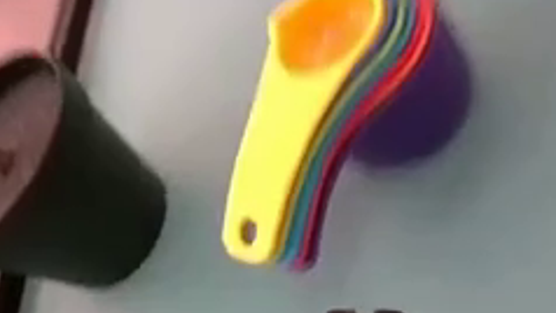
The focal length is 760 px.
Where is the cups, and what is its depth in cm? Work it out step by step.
Position in the image: (31, 204)
Opposite edges: (2, 269), (90, 104)
Apparent size = sqrt((90 - 2)^2 + (269 - 104)^2) = 187 px
Actual size: about 9.1 cm
Depth = focal length * actual size / apparent size = 760 * 9.1 / 187 = 37.0 cm
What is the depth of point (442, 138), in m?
0.340
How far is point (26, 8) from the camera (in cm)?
268.9
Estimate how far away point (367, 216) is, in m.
0.351
